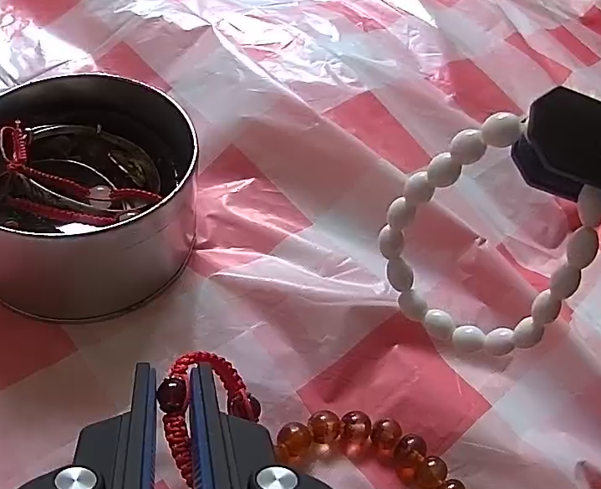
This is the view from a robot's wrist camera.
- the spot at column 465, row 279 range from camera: 21.3 cm
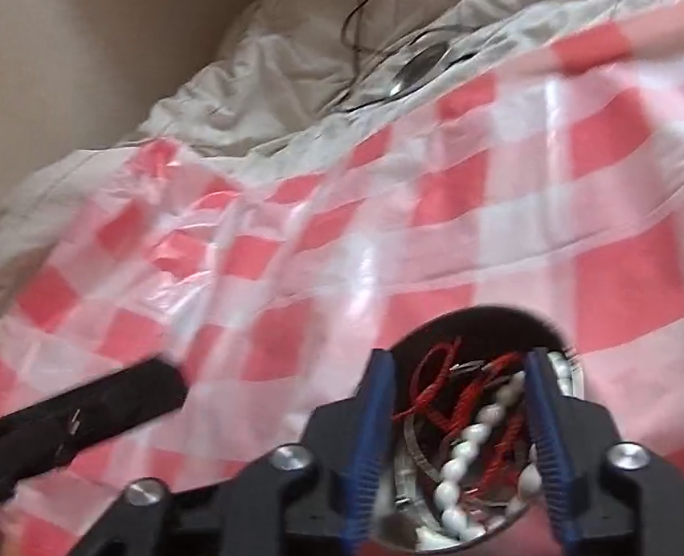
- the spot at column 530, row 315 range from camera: 16.3 cm
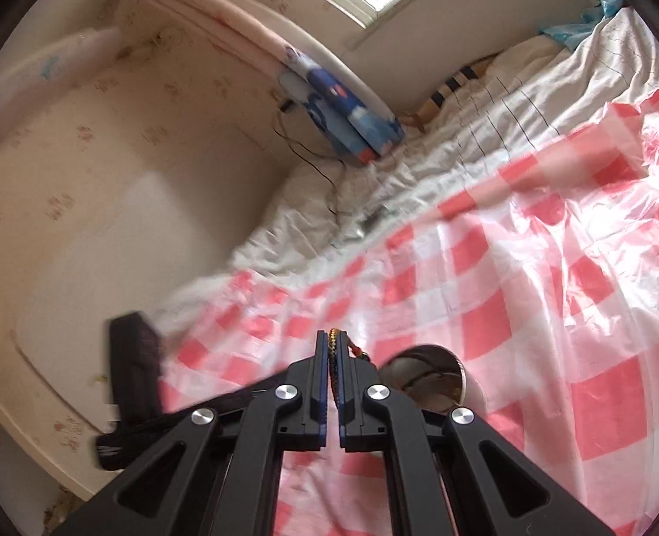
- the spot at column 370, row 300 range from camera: 38.6 cm
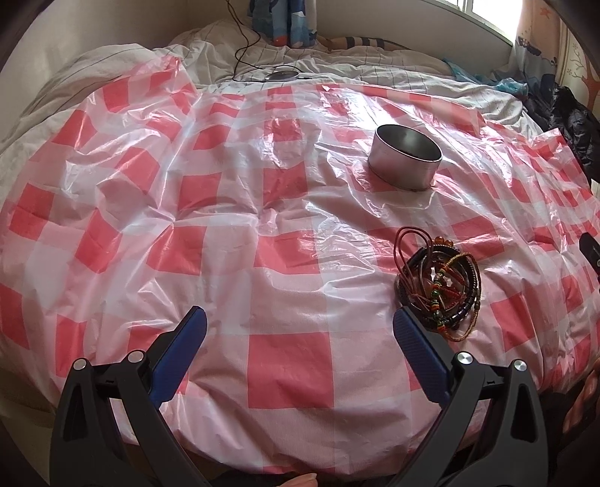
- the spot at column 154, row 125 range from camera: 26.3 cm
